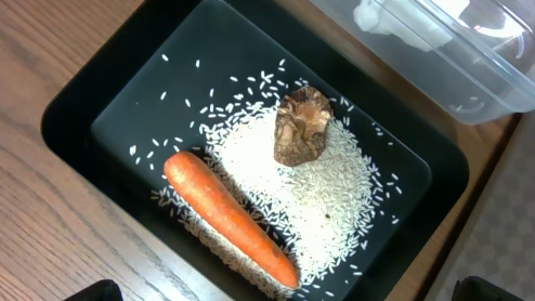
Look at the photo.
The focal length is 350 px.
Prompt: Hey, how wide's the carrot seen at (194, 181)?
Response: It measures about 2.4 cm.

